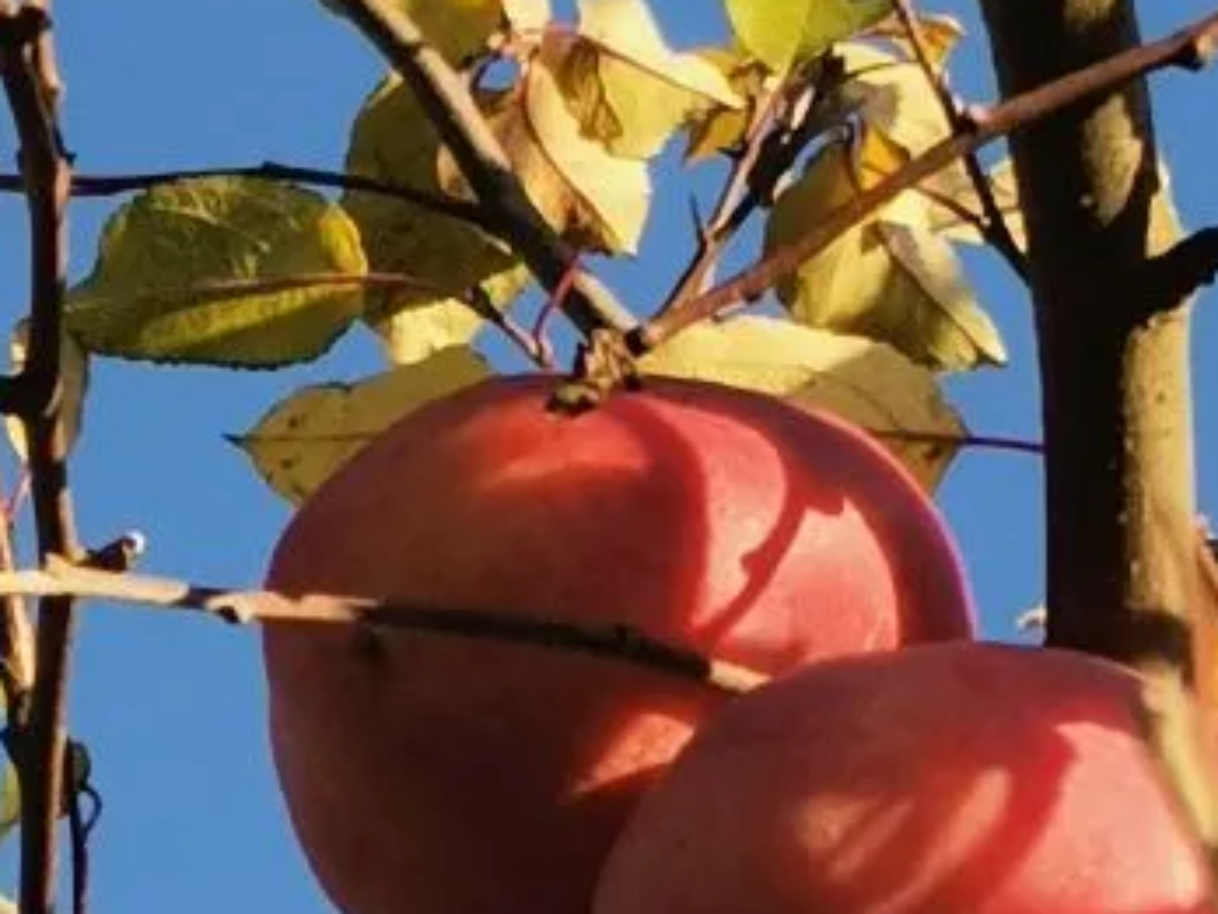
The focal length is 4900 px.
**How long is the red apple at [565, 733], measured along its longest visible side? Measure in millimetres. No need to be exact.**
76

**Where along the depth axis is the red apple at [565, 733], counting from the camera? Measure in millimetres. No need to be exact.**
535

**What depth does the camera see the bare twig at [369, 614] at? Measure in millimetres. No need to be exact.**
488

**Camera-to-yellow leaf at [827, 383] range? Measure in millimetres. No need to be exact.**
613

